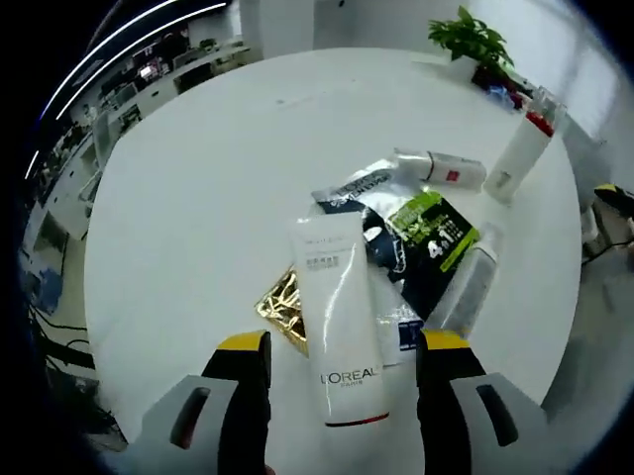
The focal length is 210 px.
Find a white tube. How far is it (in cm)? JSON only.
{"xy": [329, 247], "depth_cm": 15.3}
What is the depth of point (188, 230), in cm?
18.2
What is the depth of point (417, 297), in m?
0.15
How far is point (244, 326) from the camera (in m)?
0.14
